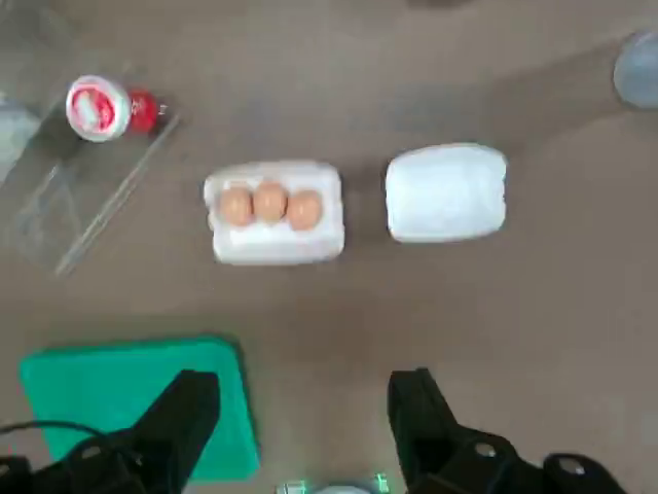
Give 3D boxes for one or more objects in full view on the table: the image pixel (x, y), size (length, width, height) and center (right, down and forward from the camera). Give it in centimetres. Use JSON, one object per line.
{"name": "white egg carton", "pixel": [455, 191], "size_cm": [14.4, 12.0, 3.5], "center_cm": [14.6, -6.7, 50.6]}
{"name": "white egg carton", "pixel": [259, 243], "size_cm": [17.5, 13.1, 2.6], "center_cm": [-7.0, -4.3, 52.2]}

